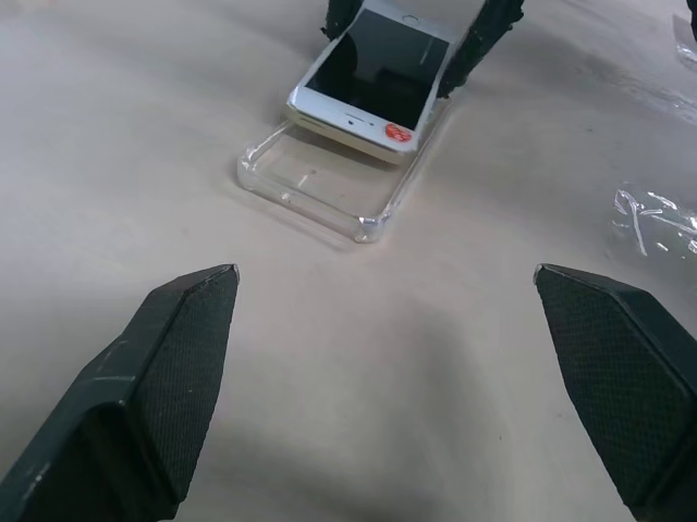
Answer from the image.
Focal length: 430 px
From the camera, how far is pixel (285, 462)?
9.8 centimetres.
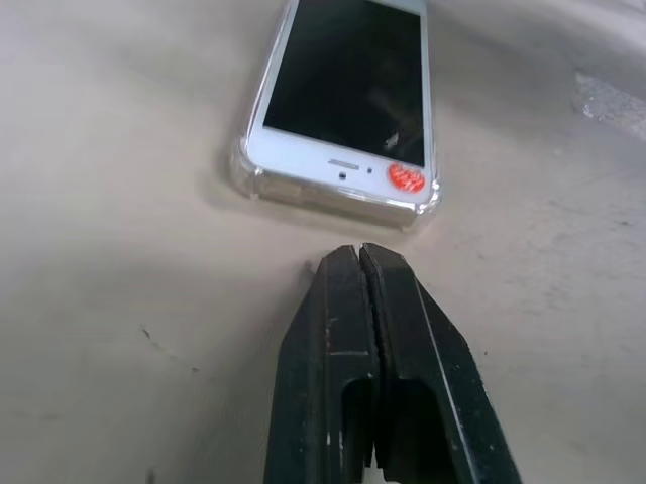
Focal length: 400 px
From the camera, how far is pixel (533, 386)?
9.6 centimetres.
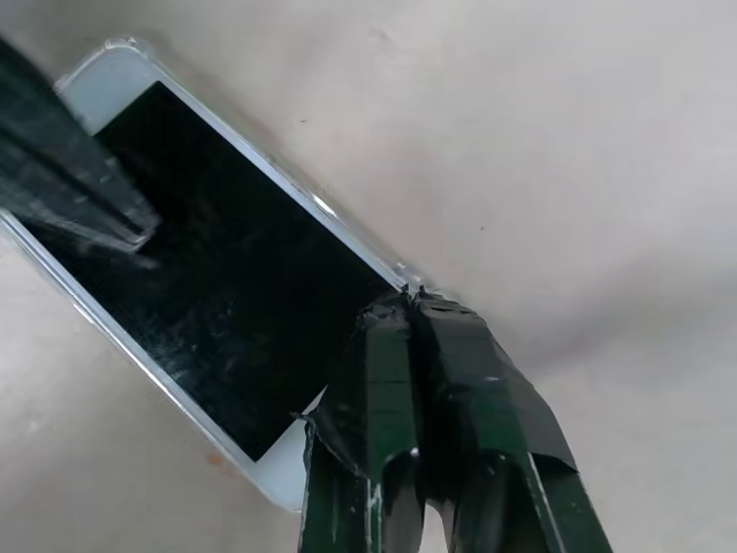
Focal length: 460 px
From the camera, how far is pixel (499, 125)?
10.8 centimetres.
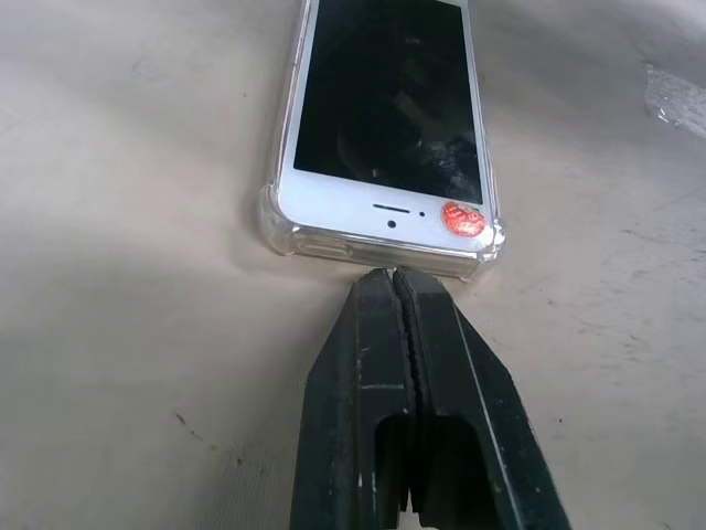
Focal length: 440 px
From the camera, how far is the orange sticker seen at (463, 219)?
10.9 centimetres.
